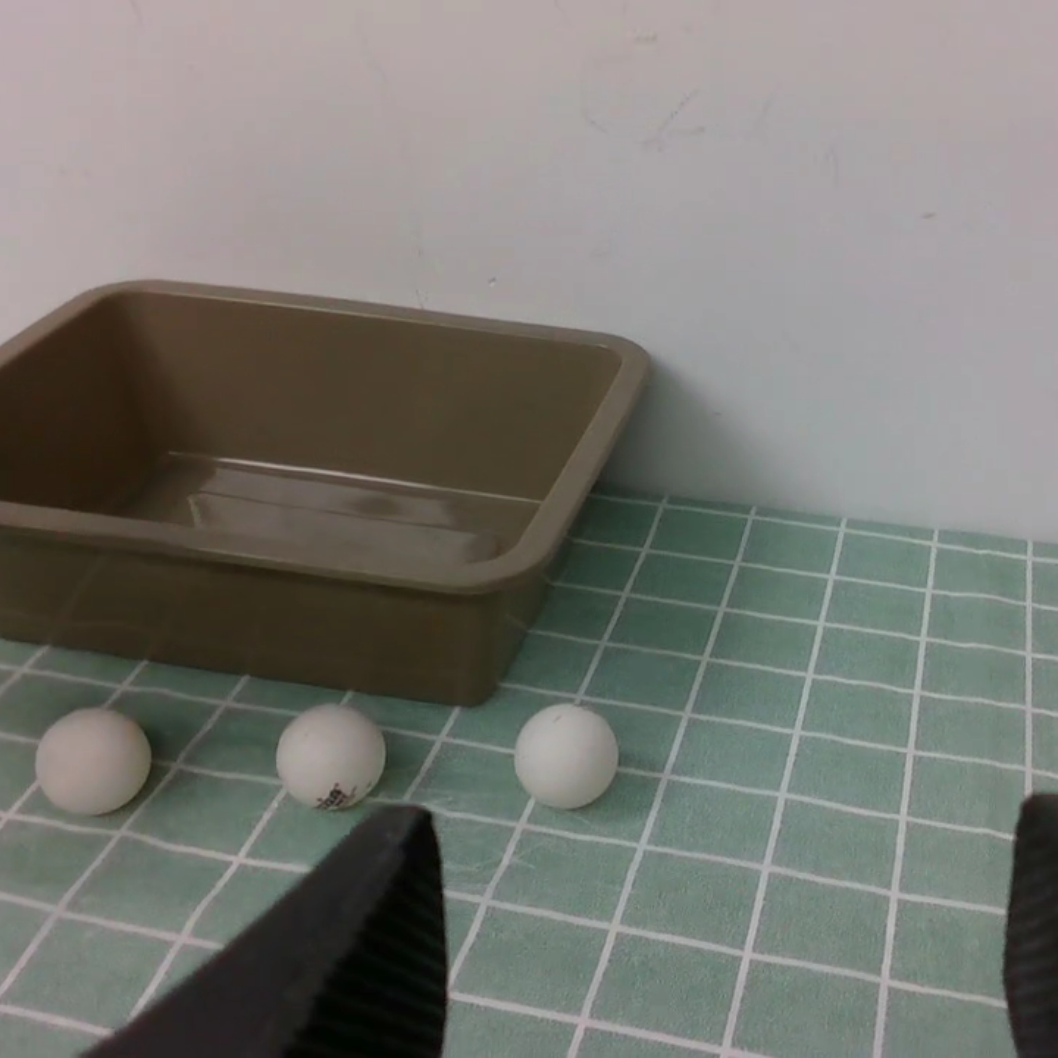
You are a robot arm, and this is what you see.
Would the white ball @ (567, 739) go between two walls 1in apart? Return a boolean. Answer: false
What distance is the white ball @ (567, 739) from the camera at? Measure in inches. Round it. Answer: 20
